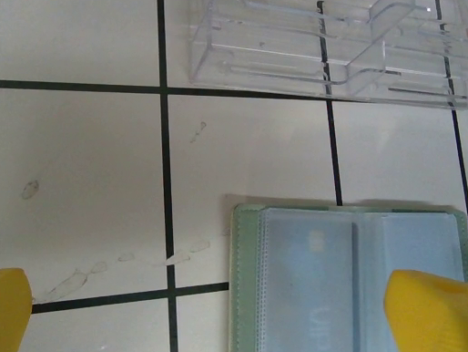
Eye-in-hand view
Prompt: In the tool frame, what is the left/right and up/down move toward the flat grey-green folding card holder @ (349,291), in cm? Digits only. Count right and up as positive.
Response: (8, -8)

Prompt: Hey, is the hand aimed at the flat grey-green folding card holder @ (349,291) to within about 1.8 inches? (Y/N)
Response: N

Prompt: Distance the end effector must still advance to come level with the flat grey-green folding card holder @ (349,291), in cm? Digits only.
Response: 7

